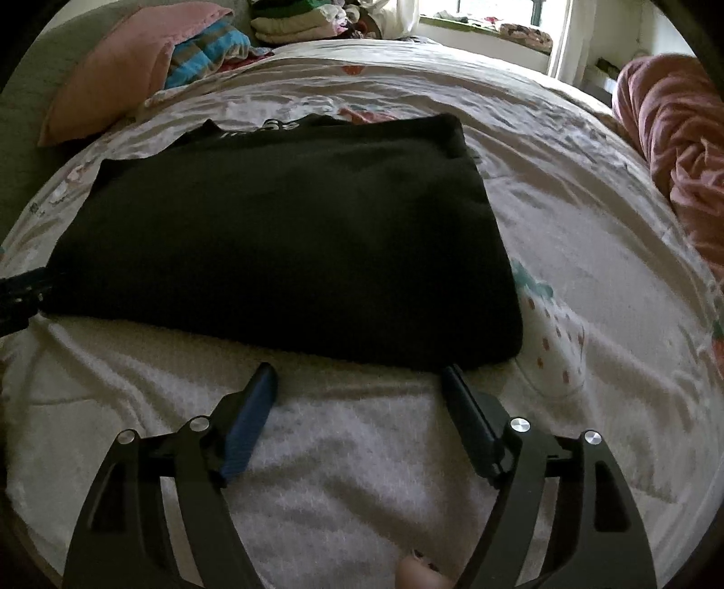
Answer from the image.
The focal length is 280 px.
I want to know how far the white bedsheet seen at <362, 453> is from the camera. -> About 90 millimetres.
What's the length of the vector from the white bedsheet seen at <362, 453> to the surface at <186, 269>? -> Close to 119 millimetres.
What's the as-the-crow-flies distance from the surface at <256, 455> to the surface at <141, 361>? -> Somewhere around 80 millimetres.
